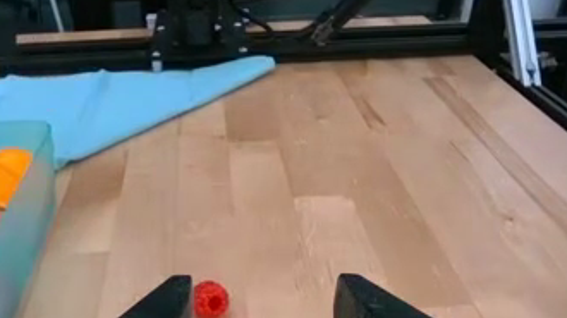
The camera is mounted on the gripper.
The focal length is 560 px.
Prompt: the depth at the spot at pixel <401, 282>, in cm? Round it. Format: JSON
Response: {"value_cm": 37}

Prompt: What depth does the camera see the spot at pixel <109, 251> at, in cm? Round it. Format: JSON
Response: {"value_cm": 38}

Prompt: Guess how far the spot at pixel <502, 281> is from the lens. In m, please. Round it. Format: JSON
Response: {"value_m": 0.38}

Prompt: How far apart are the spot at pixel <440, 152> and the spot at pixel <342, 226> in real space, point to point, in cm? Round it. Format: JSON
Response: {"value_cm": 15}

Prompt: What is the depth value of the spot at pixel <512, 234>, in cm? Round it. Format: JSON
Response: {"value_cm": 42}

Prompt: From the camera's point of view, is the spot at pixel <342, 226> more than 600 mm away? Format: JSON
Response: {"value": false}

